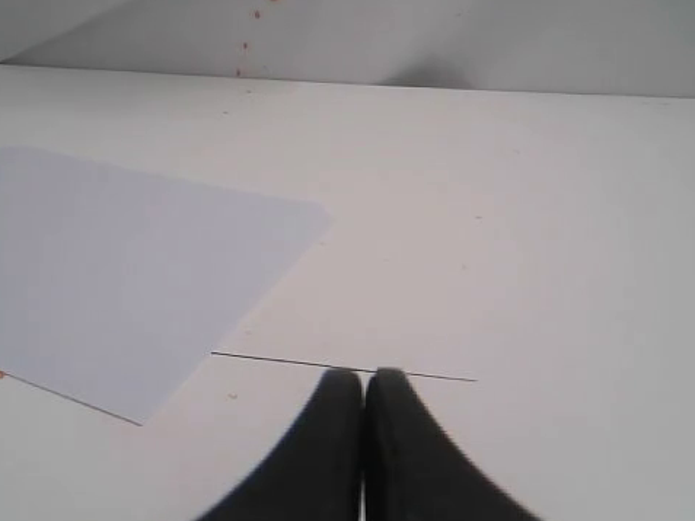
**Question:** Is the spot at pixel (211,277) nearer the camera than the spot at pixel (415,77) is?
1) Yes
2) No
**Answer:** 1)

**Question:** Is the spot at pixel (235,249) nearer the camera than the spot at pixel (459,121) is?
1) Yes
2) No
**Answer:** 1)

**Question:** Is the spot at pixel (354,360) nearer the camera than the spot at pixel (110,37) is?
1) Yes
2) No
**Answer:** 1)

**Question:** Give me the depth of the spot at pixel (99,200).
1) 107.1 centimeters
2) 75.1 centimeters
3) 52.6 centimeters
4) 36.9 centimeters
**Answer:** 3)

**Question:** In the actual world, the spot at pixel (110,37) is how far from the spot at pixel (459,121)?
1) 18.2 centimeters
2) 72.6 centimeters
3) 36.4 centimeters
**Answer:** 3)

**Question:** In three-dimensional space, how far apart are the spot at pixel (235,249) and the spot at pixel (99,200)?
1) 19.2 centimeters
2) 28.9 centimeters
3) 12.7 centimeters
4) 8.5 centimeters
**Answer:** 3)

